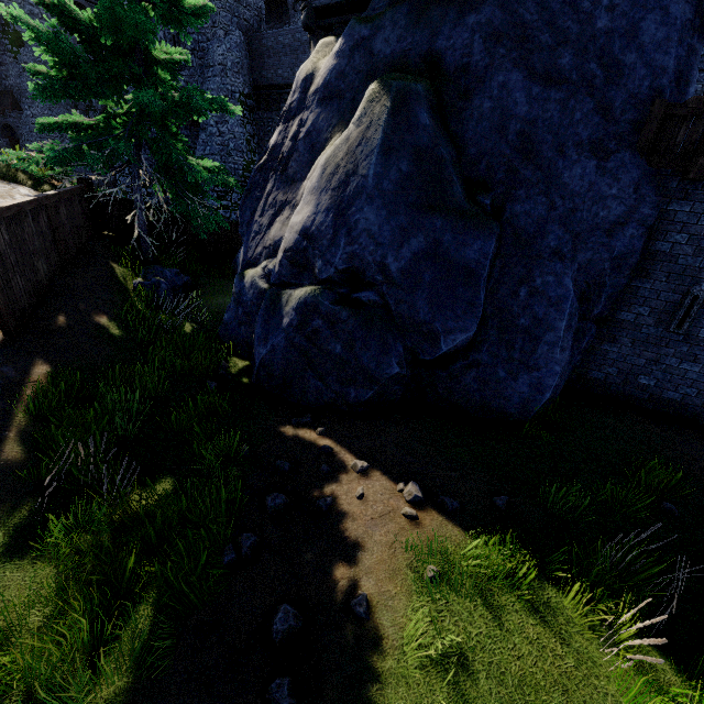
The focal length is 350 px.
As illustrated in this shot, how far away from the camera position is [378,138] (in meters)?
6.43

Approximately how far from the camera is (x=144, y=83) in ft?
29.0

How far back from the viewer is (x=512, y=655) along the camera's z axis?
3.52 m

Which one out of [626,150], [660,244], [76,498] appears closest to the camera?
[76,498]

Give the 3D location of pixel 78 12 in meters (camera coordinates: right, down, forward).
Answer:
(-6.36, -7.89, 8.19)

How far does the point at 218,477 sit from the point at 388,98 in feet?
23.6

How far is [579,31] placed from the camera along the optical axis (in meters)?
6.39

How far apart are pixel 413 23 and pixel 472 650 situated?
10.8 meters

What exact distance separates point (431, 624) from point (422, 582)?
419 mm

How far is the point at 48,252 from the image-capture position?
24.8ft

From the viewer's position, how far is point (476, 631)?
3.67 m

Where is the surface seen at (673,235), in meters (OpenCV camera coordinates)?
(6.28, -2.27, 6.87)

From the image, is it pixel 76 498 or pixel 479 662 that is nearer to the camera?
pixel 479 662

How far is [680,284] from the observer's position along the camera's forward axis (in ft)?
23.3

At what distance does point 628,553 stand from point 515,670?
2.49 m

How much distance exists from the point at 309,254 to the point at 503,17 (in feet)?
19.5

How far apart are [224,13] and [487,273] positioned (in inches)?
946

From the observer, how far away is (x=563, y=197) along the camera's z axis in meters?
6.65

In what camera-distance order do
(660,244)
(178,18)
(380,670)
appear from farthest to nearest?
(178,18) > (660,244) > (380,670)

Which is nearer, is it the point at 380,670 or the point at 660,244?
the point at 380,670

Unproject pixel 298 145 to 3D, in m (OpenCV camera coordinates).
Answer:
(-1.29, -5.00, 8.54)

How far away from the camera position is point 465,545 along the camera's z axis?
455cm

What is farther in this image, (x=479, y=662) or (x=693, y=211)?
(x=693, y=211)
